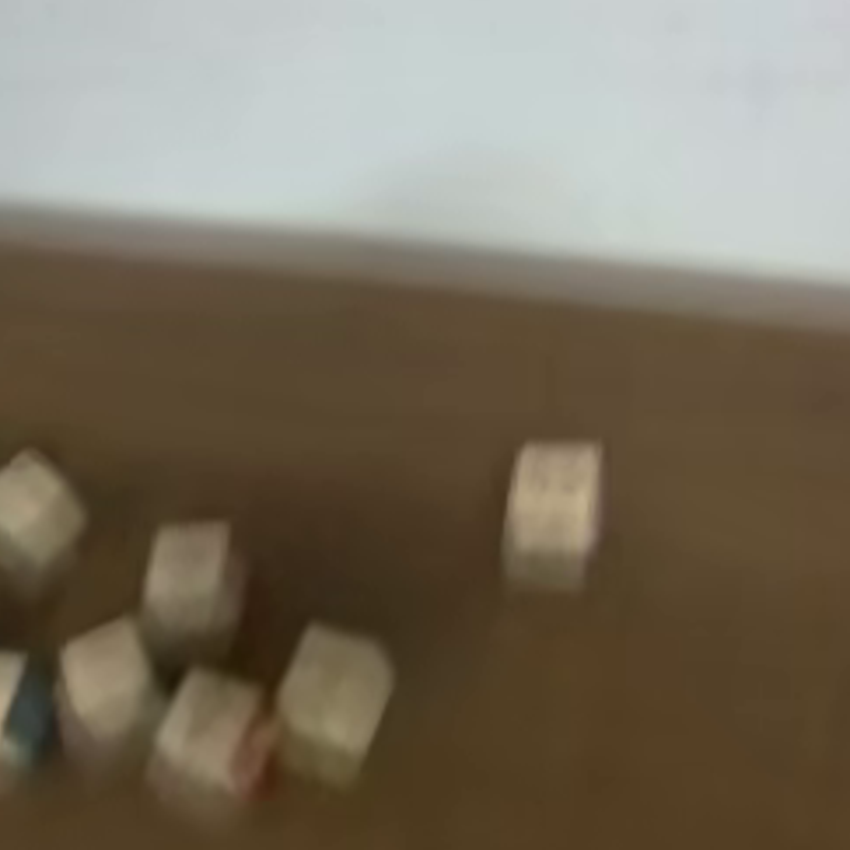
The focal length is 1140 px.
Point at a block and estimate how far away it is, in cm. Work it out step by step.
Position in the image: (334, 690)
Edge pixels: (301, 775), (356, 639)
Size in pixels = sqrt((356 - 301)**2 + (775 - 639)**2) = 147 px
True size ~ 5.7 cm
Depth = focal length * true size / size in pixels = 1140 * 5.7 / 147 = 44.2 cm
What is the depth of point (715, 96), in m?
0.450
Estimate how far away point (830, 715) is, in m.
0.395
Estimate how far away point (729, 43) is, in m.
0.429
